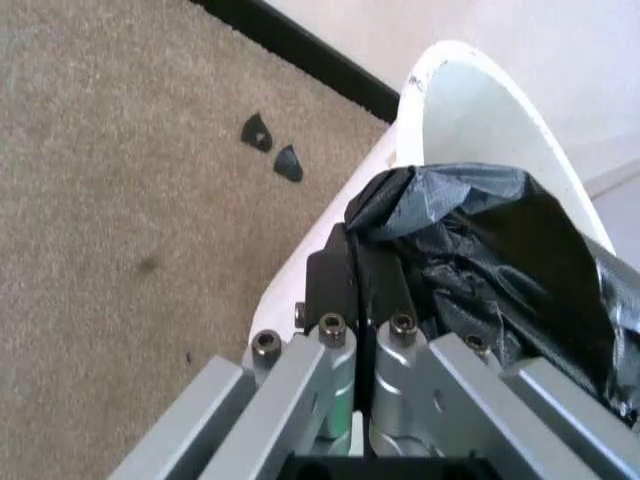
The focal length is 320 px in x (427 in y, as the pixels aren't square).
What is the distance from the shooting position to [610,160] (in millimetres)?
803

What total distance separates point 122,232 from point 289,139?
25.2 centimetres

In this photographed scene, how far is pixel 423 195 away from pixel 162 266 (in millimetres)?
292

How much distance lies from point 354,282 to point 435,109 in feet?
0.563

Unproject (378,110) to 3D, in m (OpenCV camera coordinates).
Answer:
(0.114, -0.193, 0.625)

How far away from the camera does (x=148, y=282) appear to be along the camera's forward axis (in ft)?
1.055

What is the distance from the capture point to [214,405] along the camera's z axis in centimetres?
6.8

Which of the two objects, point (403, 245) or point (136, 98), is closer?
point (403, 245)

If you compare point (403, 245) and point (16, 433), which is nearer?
point (403, 245)

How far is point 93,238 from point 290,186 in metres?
0.243

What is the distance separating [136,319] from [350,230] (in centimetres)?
26.3

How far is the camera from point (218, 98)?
436 mm

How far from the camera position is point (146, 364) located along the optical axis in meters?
0.299

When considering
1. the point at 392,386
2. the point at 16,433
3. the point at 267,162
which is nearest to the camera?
the point at 392,386

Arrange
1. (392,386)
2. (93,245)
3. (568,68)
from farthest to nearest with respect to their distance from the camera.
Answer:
(568,68), (93,245), (392,386)

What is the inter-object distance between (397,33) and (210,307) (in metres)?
0.426

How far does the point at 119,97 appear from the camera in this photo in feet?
1.178

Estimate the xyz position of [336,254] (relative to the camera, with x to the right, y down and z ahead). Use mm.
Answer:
(6, 3, 121)

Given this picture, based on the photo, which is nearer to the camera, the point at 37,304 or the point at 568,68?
the point at 37,304

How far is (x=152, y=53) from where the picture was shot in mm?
399

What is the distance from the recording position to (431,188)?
12.8cm

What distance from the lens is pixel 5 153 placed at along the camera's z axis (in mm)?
285

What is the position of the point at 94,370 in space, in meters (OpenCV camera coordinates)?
(-0.196, 0.083, 0.276)
